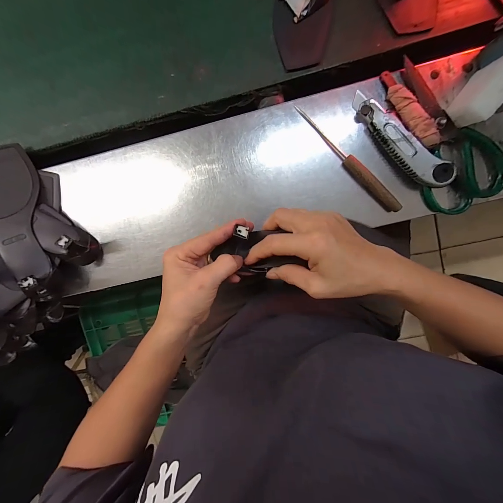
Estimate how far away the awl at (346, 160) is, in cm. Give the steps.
Edges: (294, 107), (398, 212)
Real size parallel to the image plane ≈ 20.1 cm
Size in pixels = √((398 − 294)² + (212 − 107)²) = 148 px
Focal length ≈ 240 px
Depth = focal length × real size / size in pixels = 240 × 20.1 / 148 = 32.6 cm
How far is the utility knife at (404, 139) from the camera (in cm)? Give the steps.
Edges: (352, 103), (450, 183)
Real size parallel to the image plane ≈ 16.4 cm
Size in pixels = √((450 − 352)² + (183 − 103)²) = 127 px
Depth = focal length × real size / size in pixels = 240 × 16.4 / 127 = 31.0 cm
